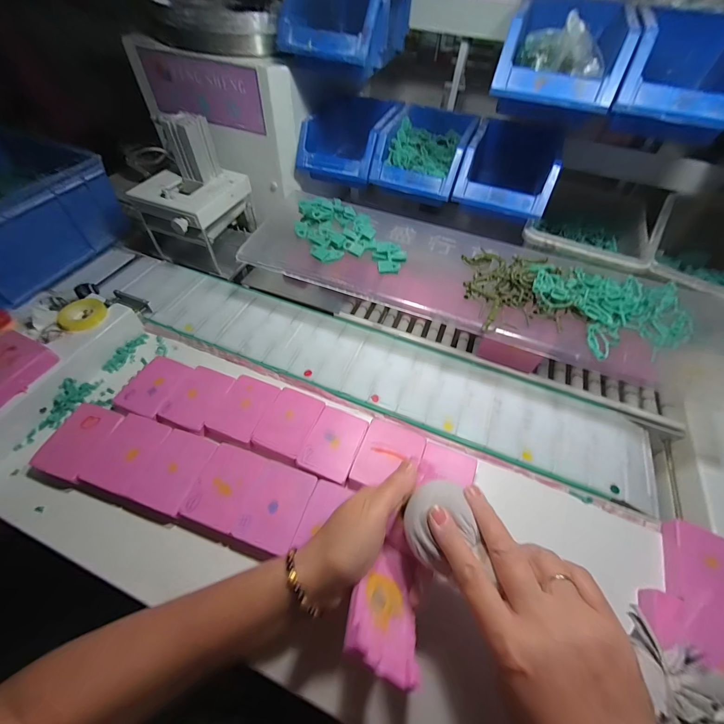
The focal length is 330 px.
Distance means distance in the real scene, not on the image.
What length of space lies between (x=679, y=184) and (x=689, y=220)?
6.4 centimetres

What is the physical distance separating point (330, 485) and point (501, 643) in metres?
0.194

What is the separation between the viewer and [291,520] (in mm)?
318

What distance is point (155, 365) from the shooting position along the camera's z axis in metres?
0.414

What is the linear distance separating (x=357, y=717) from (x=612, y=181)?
0.761 metres

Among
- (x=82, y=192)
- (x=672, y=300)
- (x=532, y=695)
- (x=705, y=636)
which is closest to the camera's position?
(x=532, y=695)

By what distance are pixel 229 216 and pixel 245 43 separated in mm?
237

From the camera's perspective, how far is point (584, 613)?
0.192 metres

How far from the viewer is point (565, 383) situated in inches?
17.90

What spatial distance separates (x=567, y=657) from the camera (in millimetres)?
177

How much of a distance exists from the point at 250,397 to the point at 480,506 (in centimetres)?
27.7

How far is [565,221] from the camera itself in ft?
1.852

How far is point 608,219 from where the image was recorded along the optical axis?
54.4 cm

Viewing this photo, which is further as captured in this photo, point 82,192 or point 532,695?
point 82,192

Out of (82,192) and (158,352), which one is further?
(82,192)

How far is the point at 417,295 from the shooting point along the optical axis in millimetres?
505

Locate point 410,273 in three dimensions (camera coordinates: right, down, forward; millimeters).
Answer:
(72, -131, 483)

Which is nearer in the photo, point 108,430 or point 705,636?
point 705,636

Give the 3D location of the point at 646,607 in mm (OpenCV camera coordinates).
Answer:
(263, 227, 301)

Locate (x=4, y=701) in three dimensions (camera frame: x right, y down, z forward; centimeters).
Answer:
(-22.4, 21.2, 20.3)

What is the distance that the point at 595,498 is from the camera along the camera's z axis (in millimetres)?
364

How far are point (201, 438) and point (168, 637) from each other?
0.615ft

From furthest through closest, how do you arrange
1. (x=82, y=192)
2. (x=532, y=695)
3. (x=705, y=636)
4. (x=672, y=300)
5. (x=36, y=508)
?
(x=82, y=192), (x=672, y=300), (x=36, y=508), (x=705, y=636), (x=532, y=695)
